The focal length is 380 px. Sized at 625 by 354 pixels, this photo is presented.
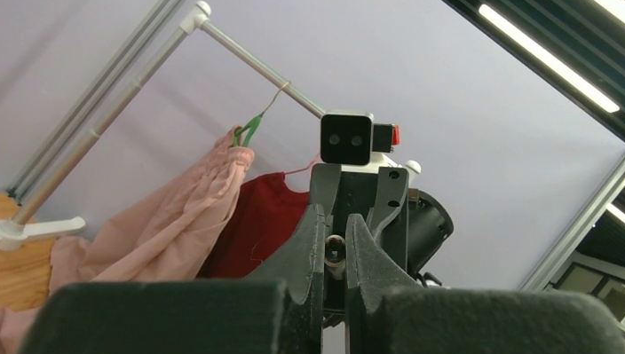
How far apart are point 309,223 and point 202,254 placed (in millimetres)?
407

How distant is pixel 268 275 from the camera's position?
84 millimetres

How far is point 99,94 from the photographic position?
89.0 cm

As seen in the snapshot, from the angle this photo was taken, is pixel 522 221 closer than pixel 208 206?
No

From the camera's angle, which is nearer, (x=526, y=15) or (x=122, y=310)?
(x=122, y=310)

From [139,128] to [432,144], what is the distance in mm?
656

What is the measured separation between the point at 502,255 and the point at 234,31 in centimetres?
76.7

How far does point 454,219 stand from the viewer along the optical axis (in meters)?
0.813

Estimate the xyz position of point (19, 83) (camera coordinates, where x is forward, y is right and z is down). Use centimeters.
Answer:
(73.4, -54.0, -17.2)

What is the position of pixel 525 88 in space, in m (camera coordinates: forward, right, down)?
(0.793, 0.460, -0.192)

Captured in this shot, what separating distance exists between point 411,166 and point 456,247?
0.276m

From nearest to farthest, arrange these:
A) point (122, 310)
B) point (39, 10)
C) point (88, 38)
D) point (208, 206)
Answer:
point (122, 310), point (208, 206), point (39, 10), point (88, 38)

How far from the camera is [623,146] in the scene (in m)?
0.774

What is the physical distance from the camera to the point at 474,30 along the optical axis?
0.803 m

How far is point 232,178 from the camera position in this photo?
0.507 m

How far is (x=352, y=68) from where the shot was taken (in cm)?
83.1

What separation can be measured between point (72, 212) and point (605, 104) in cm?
323.0

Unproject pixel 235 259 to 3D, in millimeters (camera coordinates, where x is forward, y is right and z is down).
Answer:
(697, -136, 147)

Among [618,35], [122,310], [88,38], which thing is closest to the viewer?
[122,310]

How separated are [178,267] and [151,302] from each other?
486 millimetres

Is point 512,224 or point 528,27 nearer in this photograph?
point 512,224

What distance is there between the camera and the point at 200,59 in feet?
2.863

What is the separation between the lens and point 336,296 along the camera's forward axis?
9.17 inches
